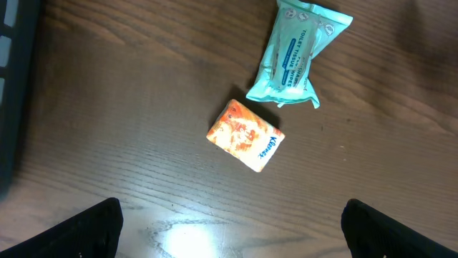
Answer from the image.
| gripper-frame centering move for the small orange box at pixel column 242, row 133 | 0.5 inches right; 1.7 inches down |
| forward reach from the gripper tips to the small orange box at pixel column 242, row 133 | 6.2 inches |
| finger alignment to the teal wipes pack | 3.2 inches right; 2.5 inches up |
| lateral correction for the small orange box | Right |
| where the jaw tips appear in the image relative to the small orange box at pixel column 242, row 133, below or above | Below |
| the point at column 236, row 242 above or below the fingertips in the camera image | Below |
